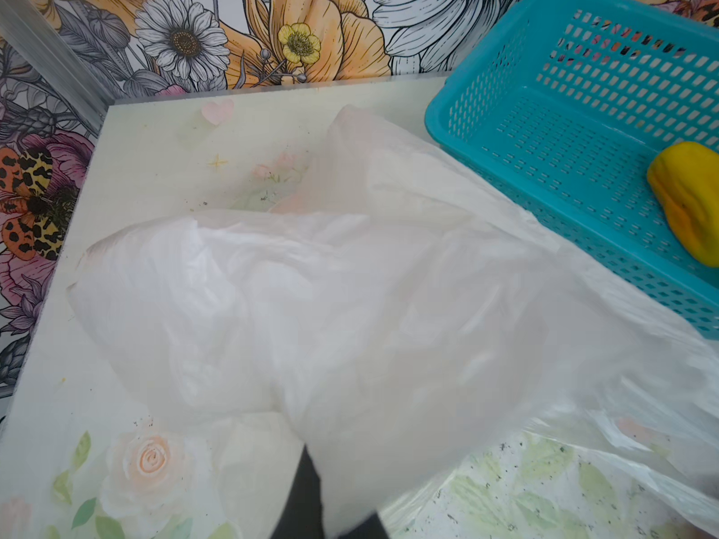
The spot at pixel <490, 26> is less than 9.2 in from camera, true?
No
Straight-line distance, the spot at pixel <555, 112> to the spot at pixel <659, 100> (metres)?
0.096 m
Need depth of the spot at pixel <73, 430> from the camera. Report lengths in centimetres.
30.5 cm
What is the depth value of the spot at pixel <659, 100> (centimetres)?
37.5 cm
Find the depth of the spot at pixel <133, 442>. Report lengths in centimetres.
30.2 cm
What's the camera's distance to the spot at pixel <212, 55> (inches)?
17.0 in
